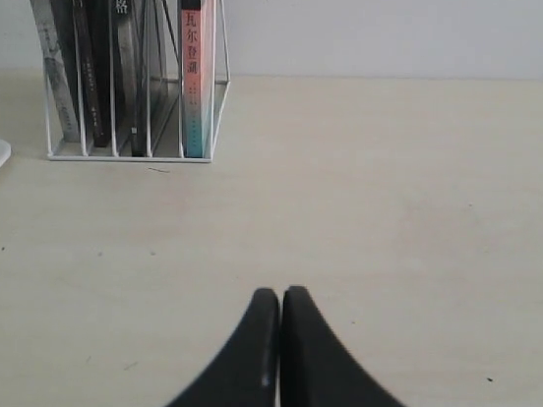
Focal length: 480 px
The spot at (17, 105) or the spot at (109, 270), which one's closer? the spot at (109, 270)
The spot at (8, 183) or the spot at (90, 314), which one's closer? the spot at (90, 314)
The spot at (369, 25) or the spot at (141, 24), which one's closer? the spot at (141, 24)
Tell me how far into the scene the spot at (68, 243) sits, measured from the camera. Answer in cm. 38.3 centimetres
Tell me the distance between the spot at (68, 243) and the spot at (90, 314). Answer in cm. 8.0 centimetres
